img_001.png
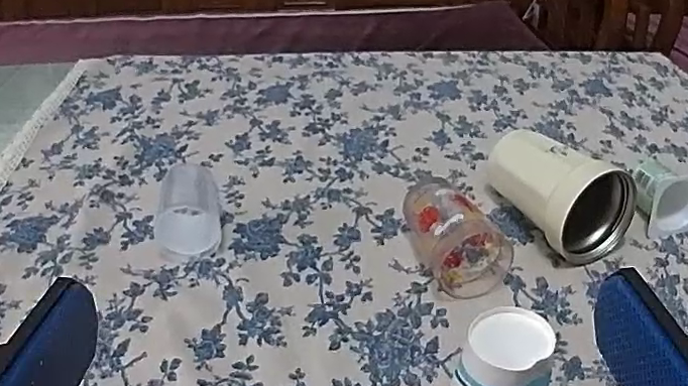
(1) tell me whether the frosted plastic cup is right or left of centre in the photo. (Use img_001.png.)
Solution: left
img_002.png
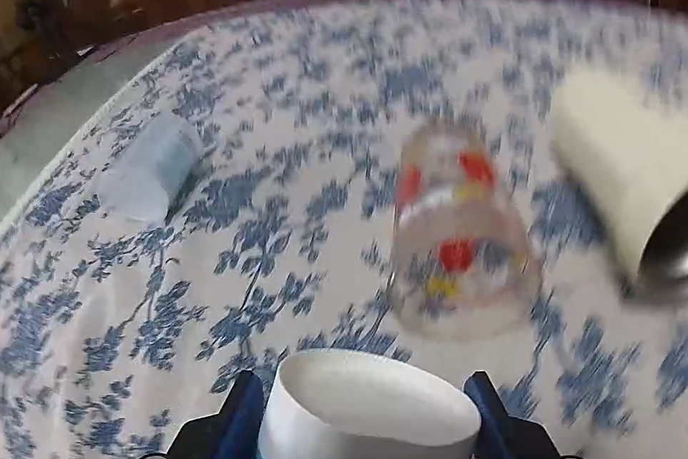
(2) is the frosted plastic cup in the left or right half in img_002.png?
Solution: right
